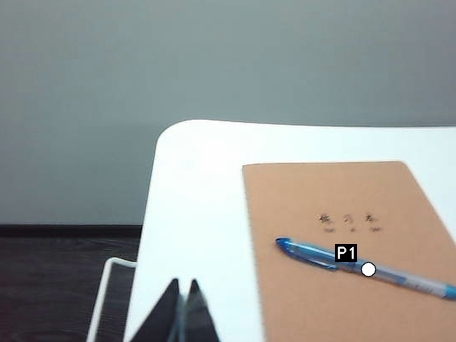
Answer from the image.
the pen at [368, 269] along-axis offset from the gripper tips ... 16.2 cm.
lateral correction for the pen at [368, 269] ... 13.0 cm to the right.
